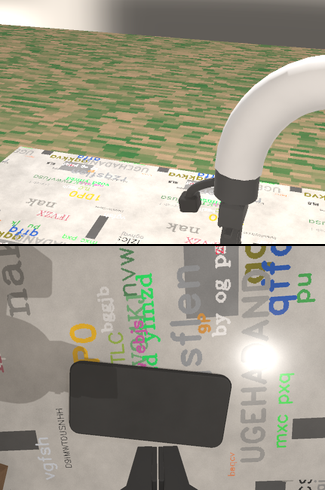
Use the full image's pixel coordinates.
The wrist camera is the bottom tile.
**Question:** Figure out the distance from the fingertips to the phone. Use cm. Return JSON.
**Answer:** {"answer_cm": 10.2}

